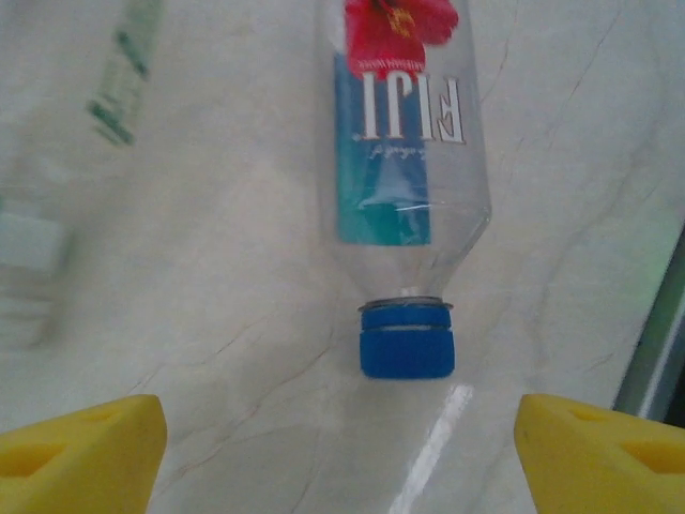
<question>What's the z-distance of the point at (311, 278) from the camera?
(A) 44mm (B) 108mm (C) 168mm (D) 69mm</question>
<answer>C</answer>
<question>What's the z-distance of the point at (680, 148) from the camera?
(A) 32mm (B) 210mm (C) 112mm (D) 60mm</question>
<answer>B</answer>
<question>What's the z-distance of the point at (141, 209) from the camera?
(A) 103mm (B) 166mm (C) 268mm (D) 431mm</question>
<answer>B</answer>
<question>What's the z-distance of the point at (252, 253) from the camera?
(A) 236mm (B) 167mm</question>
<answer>B</answer>
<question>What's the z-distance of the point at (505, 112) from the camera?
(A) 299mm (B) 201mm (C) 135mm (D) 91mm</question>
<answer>B</answer>
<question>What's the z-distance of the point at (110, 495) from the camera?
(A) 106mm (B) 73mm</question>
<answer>B</answer>
